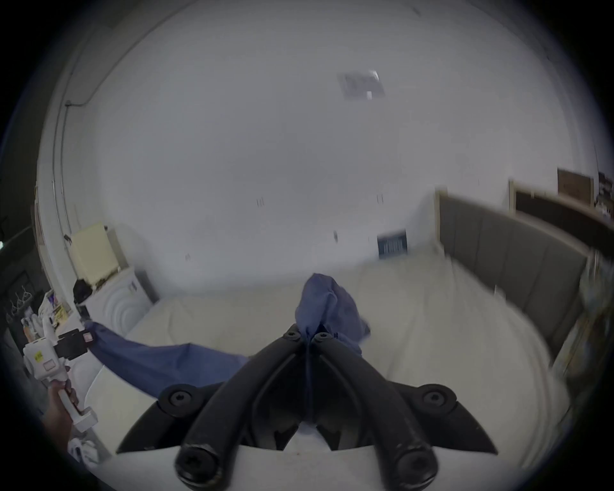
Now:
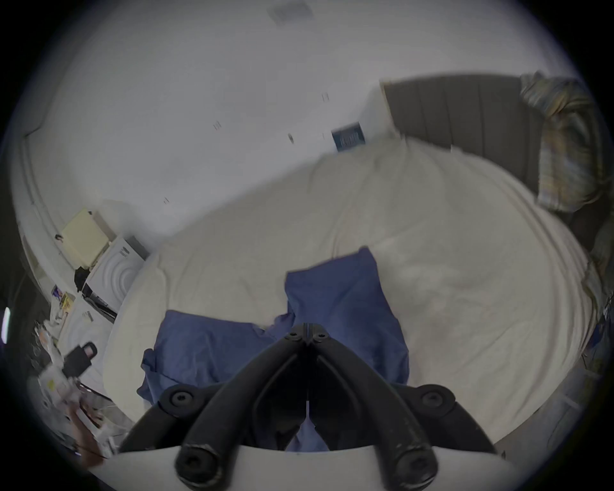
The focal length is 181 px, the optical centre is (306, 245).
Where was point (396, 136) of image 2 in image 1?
[440, 252]
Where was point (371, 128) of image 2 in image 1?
[415, 237]
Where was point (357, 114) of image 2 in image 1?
[405, 220]
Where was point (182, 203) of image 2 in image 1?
[204, 266]
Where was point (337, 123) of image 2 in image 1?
[384, 228]
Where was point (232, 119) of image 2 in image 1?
[277, 200]
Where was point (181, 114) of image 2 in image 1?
[222, 175]
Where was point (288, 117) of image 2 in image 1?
[337, 213]
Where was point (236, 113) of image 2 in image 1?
[283, 194]
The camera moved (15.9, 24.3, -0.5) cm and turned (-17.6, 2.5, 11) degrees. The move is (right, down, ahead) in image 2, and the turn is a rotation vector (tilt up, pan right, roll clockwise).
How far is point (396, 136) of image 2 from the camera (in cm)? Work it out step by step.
Match in image 1: (440, 252)
Lens distortion: too large to triangulate
Depth ~ 74.3 cm
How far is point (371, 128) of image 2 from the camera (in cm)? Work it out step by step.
Match in image 1: (415, 237)
Lens distortion: too large to triangulate
Depth ~ 87.9 cm
